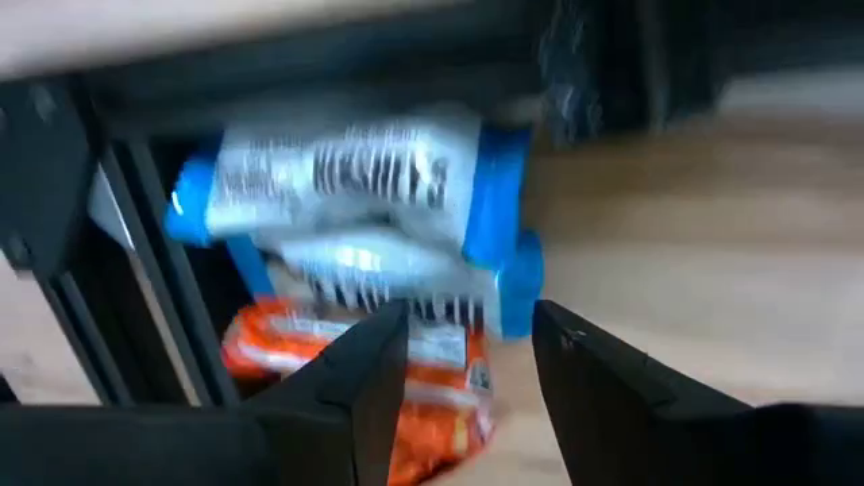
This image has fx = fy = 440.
State the up/down offset of the orange packet at [429, 380] from the gripper's pointing line in the tool frame. (Unit: cm) Use signs: + is down.
2.1
Is the orange packet at [429, 380] left or right of the gripper, and by how much (cm)? Count right as positive.
-1.1
How far is it, along the gripper's heading, from the fingertips to the orange packet at [429, 380] (cm)?
0.5
